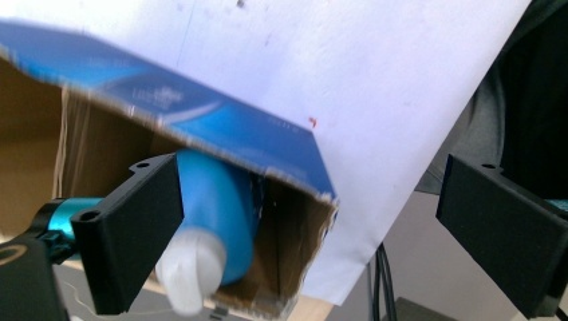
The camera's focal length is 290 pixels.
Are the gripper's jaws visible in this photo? Yes, the gripper's black jaws are visible.
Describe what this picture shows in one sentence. A robot gripper's black jaws are seen in front of an open cardboard box holding a blue bottle with a white top, beside a white surface.
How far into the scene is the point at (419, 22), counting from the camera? The camera depth at the point at (419, 22) is 287 millimetres.
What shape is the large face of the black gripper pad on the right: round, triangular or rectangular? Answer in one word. Rectangular
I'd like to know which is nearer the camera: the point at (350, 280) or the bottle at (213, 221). Looking at the point at (350, 280) and the bottle at (213, 221), the camera sits closer to the bottle at (213, 221).
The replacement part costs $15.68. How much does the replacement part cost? The replacement part costs $15.68.
